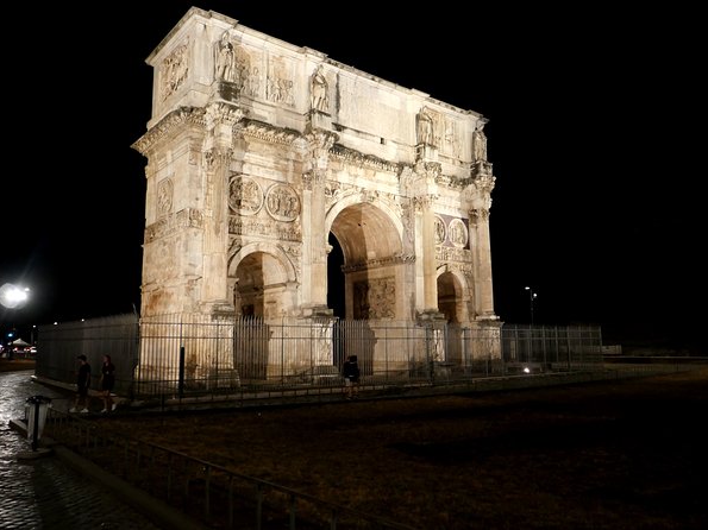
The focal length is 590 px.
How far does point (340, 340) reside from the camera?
2167 centimetres

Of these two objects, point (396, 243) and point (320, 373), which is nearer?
point (320, 373)

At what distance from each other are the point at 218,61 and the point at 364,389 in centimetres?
1229

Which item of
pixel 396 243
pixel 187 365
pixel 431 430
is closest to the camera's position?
pixel 431 430

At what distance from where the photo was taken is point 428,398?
18.0 meters

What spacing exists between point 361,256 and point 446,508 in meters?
22.0

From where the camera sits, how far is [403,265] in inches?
1004

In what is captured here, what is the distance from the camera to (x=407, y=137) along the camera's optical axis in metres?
26.6

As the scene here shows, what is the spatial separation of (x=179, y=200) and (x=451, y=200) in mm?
13395

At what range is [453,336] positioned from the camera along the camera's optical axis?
27566 millimetres

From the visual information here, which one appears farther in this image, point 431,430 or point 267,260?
point 267,260

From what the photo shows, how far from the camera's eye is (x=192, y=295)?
1912cm

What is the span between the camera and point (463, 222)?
28726 millimetres

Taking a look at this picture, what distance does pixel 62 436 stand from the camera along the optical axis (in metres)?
10.1

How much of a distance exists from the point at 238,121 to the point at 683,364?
30839 mm

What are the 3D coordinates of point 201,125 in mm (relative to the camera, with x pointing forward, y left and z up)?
(20062, 5248, 4817)

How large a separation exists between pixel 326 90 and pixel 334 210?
4722mm

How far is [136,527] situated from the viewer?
552 cm

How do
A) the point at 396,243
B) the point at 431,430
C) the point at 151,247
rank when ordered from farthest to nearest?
the point at 396,243
the point at 151,247
the point at 431,430

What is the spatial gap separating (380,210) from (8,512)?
2063 cm

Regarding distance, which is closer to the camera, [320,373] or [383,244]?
[320,373]

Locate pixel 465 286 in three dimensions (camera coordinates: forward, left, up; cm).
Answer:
(2827, -536, -106)

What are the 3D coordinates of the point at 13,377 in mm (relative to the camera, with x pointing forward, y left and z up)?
(25580, 15087, -4986)
